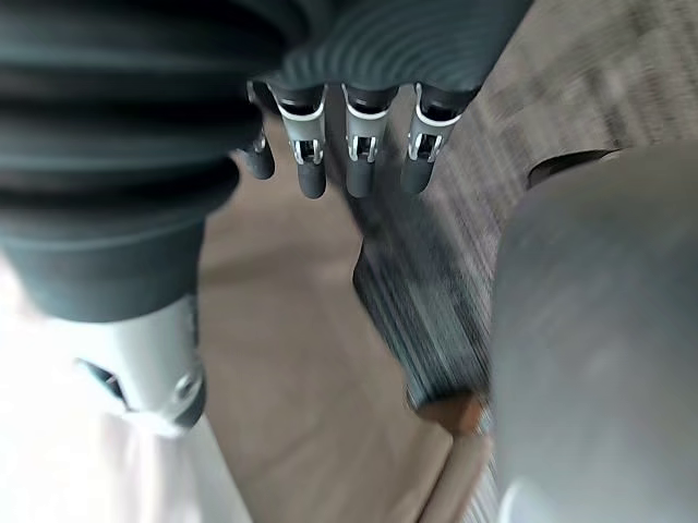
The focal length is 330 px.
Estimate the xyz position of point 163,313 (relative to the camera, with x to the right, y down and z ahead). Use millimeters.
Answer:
(-44, 10, 82)

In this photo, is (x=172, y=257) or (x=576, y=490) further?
(x=576, y=490)

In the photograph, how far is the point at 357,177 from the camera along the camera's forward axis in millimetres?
188

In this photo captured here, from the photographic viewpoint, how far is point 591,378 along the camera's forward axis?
0.129 metres

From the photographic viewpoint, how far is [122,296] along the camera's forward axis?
7.4cm

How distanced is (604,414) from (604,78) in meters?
0.600

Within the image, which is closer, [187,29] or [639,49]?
[187,29]

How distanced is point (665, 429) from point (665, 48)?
2.111ft

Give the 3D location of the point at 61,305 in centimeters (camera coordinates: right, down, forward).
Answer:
(-6.0, 0.7, 7.1)

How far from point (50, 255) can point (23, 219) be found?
11 millimetres

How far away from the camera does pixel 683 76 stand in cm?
47.0

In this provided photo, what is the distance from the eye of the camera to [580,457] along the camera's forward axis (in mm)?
124

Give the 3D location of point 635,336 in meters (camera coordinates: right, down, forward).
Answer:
(0.112, 0.023, 0.124)

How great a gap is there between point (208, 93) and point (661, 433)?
0.530 feet

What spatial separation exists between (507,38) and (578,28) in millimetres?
618

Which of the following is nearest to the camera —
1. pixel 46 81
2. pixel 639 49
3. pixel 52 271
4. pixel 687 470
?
pixel 46 81

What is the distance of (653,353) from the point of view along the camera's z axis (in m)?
0.118

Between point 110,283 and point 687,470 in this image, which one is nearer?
point 110,283

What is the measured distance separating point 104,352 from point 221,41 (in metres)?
0.080

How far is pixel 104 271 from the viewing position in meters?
0.067

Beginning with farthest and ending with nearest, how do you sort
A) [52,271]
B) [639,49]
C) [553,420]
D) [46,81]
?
[639,49] > [553,420] > [52,271] > [46,81]

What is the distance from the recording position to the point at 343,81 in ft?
0.248

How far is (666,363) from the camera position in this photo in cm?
11.4
